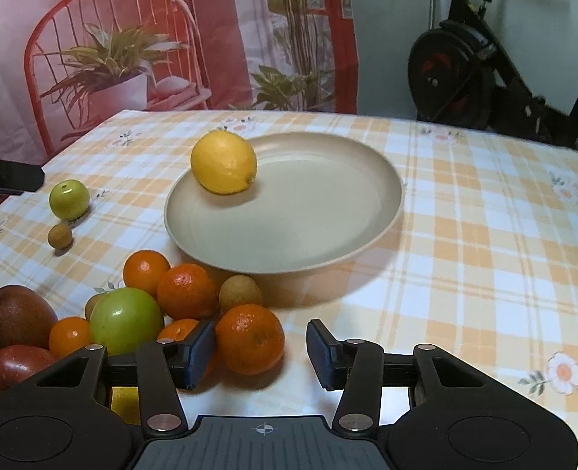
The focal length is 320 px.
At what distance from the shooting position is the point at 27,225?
0.322 metres

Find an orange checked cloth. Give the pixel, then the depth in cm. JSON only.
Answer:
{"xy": [494, 251], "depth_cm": 21.9}

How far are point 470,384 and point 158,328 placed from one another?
0.534 ft

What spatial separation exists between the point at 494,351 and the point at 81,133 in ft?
2.645

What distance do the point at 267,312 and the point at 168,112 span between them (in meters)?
0.517

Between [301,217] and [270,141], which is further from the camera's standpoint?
[270,141]

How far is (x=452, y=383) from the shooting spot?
0.240 feet

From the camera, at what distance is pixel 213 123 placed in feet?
1.515

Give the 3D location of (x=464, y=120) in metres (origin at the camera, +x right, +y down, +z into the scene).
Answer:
(0.704, -0.457, 1.106)

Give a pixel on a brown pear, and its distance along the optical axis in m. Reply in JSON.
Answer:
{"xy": [16, 317], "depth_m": 0.155}

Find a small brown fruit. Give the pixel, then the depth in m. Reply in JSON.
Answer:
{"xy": [60, 236], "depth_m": 0.266}

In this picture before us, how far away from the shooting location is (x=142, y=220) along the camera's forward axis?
29.4 cm

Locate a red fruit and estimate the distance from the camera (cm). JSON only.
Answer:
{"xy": [14, 367], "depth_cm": 11.3}

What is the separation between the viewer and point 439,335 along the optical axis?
0.177 metres

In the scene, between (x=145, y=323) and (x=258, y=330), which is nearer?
(x=258, y=330)

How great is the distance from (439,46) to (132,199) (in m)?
1.268

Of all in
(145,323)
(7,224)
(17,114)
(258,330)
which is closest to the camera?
(258,330)

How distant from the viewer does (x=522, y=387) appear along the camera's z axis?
13.9 centimetres

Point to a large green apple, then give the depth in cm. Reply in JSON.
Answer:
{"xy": [124, 319], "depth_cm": 16.1}

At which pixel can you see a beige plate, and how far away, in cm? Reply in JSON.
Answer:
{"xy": [319, 247], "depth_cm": 23.9}

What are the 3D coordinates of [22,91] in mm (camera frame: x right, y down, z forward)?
(-553, -319, 467)

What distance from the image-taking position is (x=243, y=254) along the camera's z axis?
239 mm

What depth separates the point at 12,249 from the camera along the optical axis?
0.288 m
